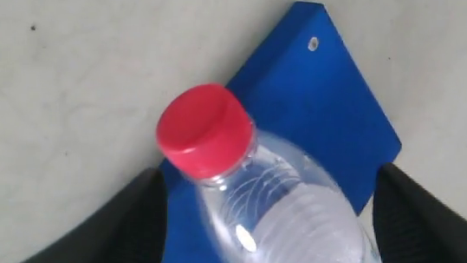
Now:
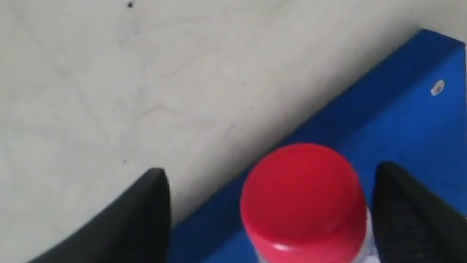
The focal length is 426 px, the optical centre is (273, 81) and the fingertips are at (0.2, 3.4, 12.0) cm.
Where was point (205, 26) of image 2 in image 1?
[101, 33]
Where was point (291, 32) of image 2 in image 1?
[177, 25]
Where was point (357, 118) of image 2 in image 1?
[252, 82]
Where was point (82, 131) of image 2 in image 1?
[23, 134]
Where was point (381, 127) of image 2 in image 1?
[273, 85]
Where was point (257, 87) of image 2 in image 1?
[162, 74]
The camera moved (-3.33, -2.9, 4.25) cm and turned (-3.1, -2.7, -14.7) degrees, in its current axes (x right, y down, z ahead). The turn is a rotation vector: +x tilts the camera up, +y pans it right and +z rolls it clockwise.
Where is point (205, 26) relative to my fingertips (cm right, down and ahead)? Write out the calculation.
Same point in image 1: (101, 33)
Lens distortion: small
Without the rotation = (101, 33) rotated by (3.1, 2.7, 14.7) degrees = (143, -29)
Disparity in x = 143 - 205 = -62 px
Pixels from centre = 143 - 273 = -130 px
Depth = (focal length * move right - pixels from centre * move ahead) / disparity = (426 * (-3.33) - (-130) * 4.25) / (-62) = (-1418.58 - (-552.5)) / (-62) = -866.08 / (-62) = 14.0 cm
Right of the camera = (x - centre x) * depth / focal length = (205 - 273) * 14.0 / 426 = -2.2 cm
Down from the camera = (y - centre y) * depth / focal length = (26 - 81) * 14.0 / 426 = -1.8 cm
Offset = (right, down, depth) - fingertips = (-2.2, -1.8, 14.0) - (0.2, 3.4, 12.0) = (-2.4, -5.2, 2.0) cm
Is that point where the fingertips would close? no
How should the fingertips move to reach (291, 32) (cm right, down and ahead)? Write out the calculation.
Same point in image 1: (177, 25)
Lens distortion: small
Without the rotation = (177, 25) rotated by (3.1, 2.7, 14.7) degrees = (217, -18)
Disparity in x = 217 - 291 = -74 px
Pixels from centre = 217 - 273 = -56 px
Depth = (focal length * move right - pixels from centre * move ahead) / disparity = (426 * (-3.33) - (-56) * 4.25) / (-74) = (-1418.58 - (-238)) / (-74) = -1180.58 / (-74) = 16.0 cm
Right of the camera = (x - centre x) * depth / focal length = (291 - 273) * 16.0 / 426 = 0.7 cm
Down from the camera = (y - centre y) * depth / focal length = (32 - 81) * 16.0 / 426 = -1.8 cm
Offset = (right, down, depth) - fingertips = (0.7, -1.8, 16.0) - (0.2, 3.4, 12.0) = (0.5, -5.2, 4.0) cm
Is that point where the fingertips would close? no
